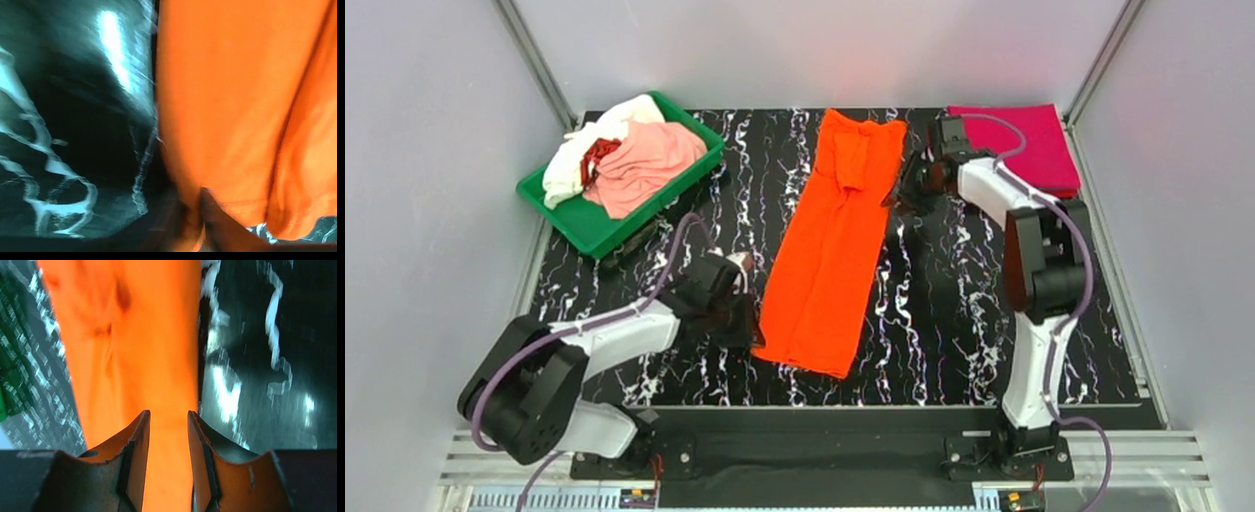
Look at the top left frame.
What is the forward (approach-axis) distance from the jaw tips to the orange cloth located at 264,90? 0.040 m
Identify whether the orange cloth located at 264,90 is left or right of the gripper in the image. Right
